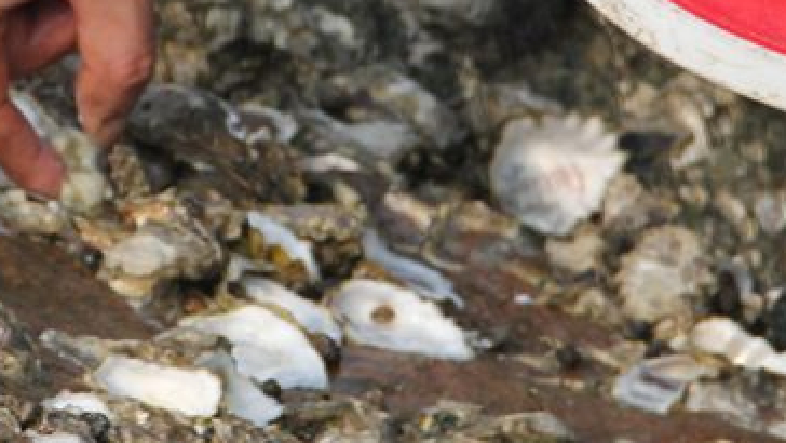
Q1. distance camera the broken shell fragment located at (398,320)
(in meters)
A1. 1.25 m.

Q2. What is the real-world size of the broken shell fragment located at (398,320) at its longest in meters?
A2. 0.05 m.

